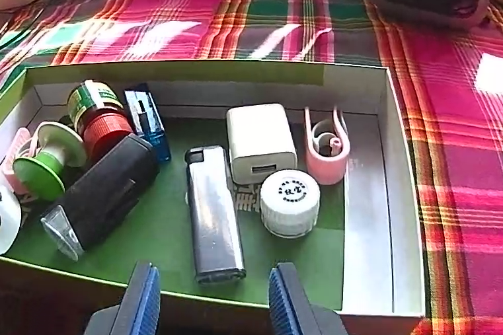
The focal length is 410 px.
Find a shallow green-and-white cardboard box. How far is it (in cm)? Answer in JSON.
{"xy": [402, 193], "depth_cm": 16.7}
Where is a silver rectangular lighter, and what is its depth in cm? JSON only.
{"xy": [213, 223], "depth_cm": 18.2}
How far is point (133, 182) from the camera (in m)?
0.194
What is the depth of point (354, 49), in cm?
29.0
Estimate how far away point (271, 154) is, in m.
0.195
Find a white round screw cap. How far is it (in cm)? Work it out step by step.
Position in the image: (289, 201)
Endpoints: (289, 170), (289, 238)
Size in the image = 238 - 170 = 68 px
Physical size ≈ 3.1 cm
Distance = focal length * physical size / size in the image = 410 * 3.1 / 68 = 18.7 cm
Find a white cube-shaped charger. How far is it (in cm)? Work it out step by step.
Position in the image: (261, 142)
Endpoints: (228, 148), (293, 140)
Size in the image = sqrt((293 - 228)^2 + (148 - 140)^2) = 65 px
Physical size ≈ 3.2 cm
Distance = focal length * physical size / size in the image = 410 * 3.2 / 65 = 20.2 cm
